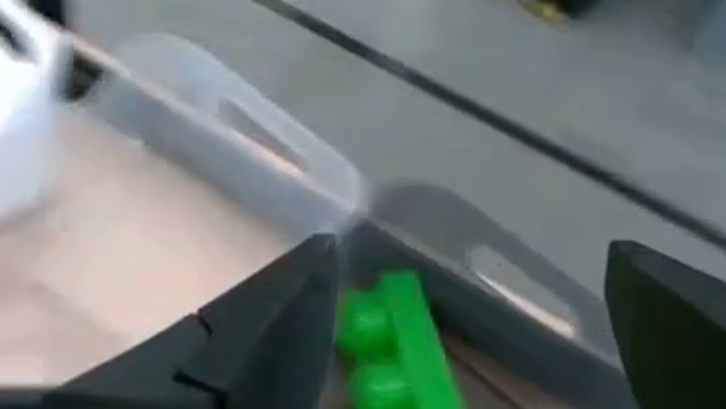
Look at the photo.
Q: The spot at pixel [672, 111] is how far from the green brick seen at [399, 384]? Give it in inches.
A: 88.9 inches
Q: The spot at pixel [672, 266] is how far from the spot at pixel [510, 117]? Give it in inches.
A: 75.3 inches
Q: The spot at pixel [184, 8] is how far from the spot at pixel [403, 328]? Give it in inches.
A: 75.1 inches
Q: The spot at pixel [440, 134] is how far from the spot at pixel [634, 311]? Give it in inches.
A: 68.4 inches
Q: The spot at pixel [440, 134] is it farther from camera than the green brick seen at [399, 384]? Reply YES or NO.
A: YES
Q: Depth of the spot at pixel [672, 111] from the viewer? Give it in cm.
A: 218.8 centimetres
